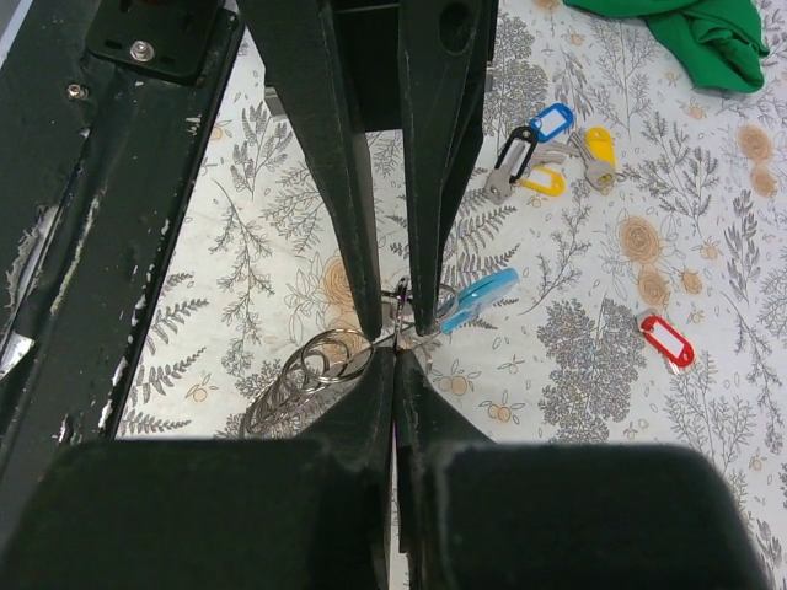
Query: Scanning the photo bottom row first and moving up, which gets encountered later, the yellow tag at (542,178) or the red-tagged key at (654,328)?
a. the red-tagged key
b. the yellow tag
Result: b
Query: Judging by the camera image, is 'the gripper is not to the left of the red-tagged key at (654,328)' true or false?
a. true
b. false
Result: b
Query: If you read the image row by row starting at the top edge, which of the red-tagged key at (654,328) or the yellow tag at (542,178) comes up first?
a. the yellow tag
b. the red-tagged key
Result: a
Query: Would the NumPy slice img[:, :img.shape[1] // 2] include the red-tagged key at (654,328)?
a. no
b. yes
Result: a
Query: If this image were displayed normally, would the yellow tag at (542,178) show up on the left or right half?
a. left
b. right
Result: b
